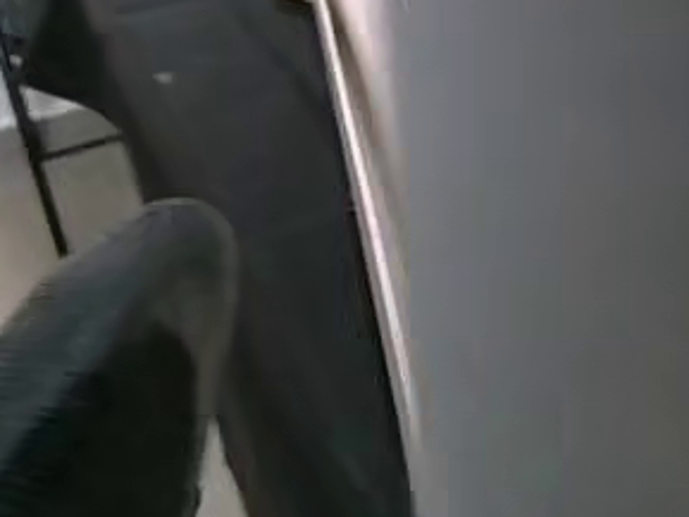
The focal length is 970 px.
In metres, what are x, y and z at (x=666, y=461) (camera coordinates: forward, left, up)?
(0.060, -0.020, -0.012)

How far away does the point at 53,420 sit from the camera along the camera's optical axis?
0.225 ft

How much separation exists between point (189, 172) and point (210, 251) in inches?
11.75

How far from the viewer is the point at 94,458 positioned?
0.231 ft

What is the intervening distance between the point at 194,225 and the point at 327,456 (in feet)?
0.635

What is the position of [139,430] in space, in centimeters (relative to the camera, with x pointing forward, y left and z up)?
(7.5, 1.5, -1.2)

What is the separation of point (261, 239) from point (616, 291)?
0.294 metres

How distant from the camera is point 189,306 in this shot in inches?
3.36

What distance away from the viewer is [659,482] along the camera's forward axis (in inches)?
2.40

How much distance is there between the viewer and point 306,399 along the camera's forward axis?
0.291m

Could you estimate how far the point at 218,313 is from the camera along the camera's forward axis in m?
0.089

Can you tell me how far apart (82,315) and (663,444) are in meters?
0.044

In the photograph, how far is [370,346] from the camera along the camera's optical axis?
0.298 metres

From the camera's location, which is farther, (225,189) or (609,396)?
(225,189)

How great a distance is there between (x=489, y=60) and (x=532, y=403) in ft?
0.074

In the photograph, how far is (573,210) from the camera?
0.052 metres

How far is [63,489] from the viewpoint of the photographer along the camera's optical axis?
68mm

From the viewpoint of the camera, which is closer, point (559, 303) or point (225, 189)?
point (559, 303)

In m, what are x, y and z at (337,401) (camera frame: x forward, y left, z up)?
(0.285, 0.001, -0.040)
